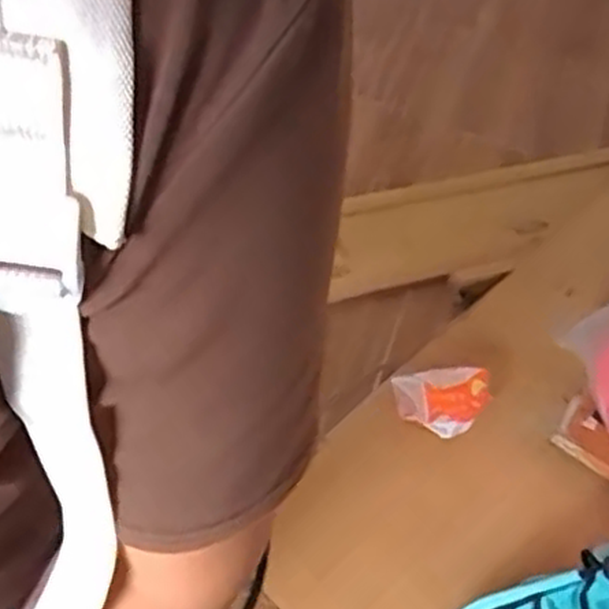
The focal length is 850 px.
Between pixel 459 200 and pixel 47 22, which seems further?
pixel 459 200

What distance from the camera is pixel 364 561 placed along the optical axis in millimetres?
1380

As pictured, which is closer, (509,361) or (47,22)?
(47,22)

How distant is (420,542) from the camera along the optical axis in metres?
1.436

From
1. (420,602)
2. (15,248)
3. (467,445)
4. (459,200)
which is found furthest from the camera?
(459,200)

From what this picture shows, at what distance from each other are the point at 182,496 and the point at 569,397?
1261 millimetres

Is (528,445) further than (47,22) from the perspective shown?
Yes

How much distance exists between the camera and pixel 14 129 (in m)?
0.164

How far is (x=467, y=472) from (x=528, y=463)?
0.110 meters

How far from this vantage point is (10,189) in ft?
0.563

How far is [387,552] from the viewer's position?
1418 mm

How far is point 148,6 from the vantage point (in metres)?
0.155

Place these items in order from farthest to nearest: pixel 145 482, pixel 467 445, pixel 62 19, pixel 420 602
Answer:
1. pixel 467 445
2. pixel 420 602
3. pixel 145 482
4. pixel 62 19

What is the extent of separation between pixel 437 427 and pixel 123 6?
1299mm

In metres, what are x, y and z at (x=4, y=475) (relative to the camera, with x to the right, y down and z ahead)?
(-0.122, 0.070, 0.343)

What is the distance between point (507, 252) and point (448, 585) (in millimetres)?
651

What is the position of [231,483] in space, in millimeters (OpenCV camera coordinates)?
(-24, 59, 280)

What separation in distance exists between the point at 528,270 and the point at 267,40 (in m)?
1.527

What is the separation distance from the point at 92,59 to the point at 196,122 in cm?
2.3

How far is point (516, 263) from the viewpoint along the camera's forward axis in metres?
1.654

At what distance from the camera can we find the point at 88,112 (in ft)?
0.533

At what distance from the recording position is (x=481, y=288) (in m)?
1.613

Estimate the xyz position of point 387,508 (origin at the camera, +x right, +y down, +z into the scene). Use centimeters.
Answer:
(14.7, 35.8, 148.3)
